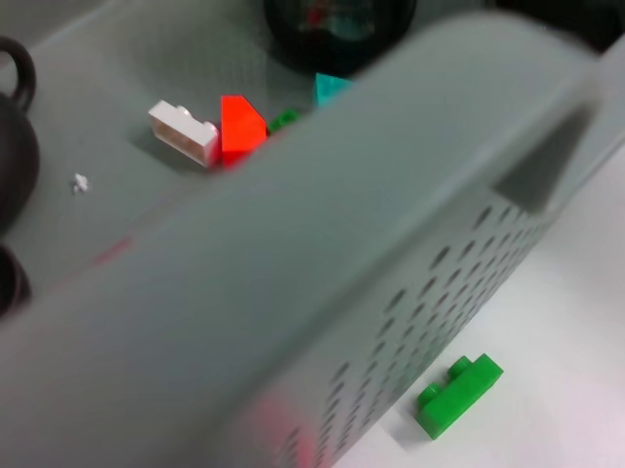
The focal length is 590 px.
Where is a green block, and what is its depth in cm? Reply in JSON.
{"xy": [460, 390], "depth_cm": 20.8}
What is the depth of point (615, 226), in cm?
25.8
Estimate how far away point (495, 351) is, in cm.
22.9
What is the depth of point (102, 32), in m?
0.31
